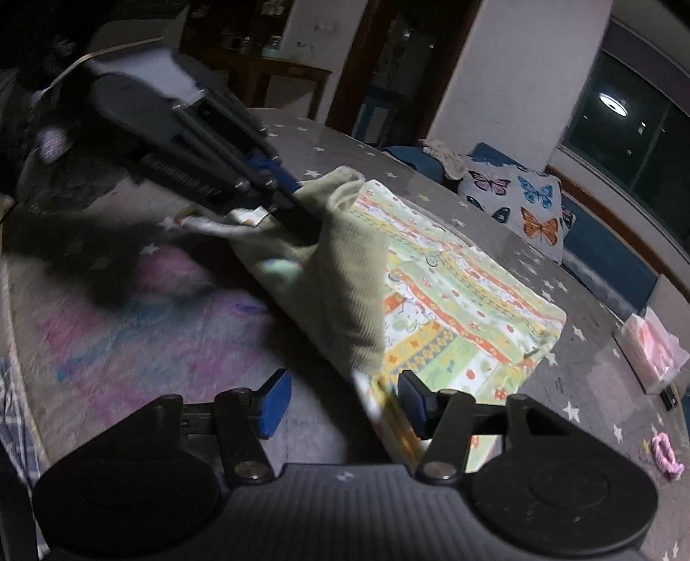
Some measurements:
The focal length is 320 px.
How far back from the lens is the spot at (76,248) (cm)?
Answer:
20.3 cm.
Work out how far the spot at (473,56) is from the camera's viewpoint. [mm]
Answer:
1503 mm.
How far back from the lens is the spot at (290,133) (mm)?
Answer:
592 mm.
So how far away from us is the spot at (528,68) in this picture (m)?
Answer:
1.343 m.
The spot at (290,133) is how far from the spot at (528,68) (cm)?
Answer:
180.4 cm.
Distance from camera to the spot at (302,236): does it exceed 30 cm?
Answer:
No.
